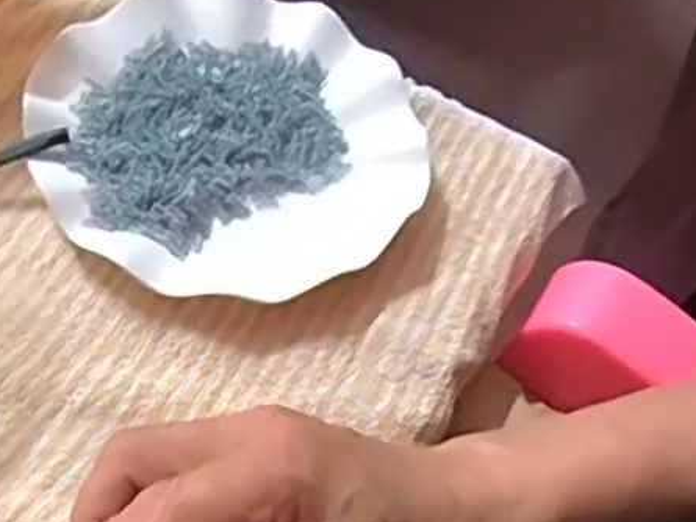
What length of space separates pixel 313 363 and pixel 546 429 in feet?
0.36

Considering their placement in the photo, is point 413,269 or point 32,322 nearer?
point 32,322

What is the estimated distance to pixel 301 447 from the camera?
274 millimetres

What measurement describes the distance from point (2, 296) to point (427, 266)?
0.636 ft

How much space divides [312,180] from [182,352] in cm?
11.3

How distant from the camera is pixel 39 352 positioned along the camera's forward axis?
1.243 ft

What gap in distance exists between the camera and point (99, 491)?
0.952 ft

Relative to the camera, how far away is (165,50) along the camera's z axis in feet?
1.51

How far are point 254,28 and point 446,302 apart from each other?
6.98 inches

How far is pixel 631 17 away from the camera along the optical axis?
1554mm

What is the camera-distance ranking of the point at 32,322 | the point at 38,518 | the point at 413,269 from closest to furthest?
the point at 38,518 < the point at 32,322 < the point at 413,269

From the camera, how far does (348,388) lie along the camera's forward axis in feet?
1.30

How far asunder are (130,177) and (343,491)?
0.674 ft

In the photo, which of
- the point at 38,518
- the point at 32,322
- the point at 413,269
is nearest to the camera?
the point at 38,518

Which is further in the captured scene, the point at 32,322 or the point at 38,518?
the point at 32,322

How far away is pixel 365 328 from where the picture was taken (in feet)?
1.36

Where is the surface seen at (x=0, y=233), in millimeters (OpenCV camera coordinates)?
(-159, -12, 408)

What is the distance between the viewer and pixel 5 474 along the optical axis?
0.35 meters

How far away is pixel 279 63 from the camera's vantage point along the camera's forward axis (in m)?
0.48

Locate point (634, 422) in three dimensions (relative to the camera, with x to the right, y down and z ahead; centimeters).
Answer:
(10.0, 5.8, 33.4)

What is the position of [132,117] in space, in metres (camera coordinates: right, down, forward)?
(-0.104, -0.068, 0.437)

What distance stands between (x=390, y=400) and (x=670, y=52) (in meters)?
1.35
